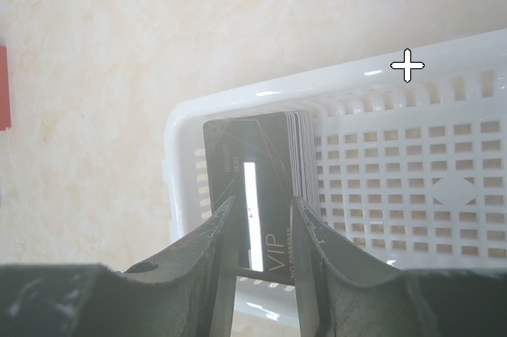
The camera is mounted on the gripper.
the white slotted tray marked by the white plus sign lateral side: Right
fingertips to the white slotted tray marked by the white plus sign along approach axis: 14 millimetres
